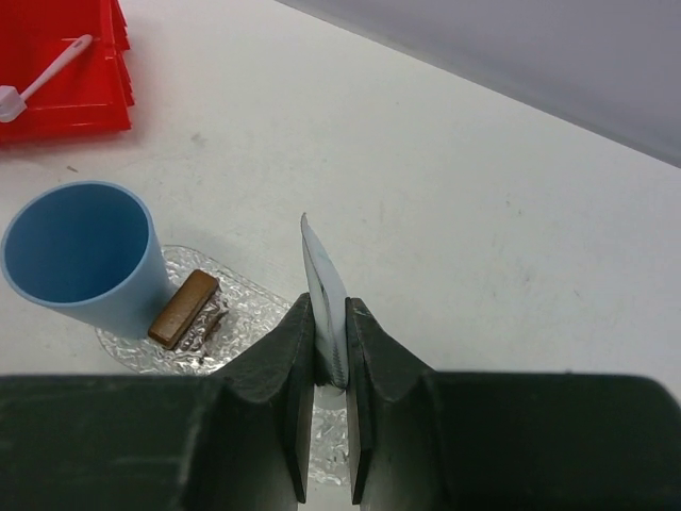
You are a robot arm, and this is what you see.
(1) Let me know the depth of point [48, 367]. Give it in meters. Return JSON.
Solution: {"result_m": 0.342}
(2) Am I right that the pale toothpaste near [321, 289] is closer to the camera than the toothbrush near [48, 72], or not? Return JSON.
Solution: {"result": true}
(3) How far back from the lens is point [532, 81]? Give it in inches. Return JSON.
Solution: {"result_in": 22.3}
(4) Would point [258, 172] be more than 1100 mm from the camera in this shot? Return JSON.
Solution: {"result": false}
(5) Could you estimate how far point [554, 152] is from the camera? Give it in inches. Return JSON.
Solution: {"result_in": 20.4}
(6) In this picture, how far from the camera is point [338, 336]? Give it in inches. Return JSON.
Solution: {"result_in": 4.5}
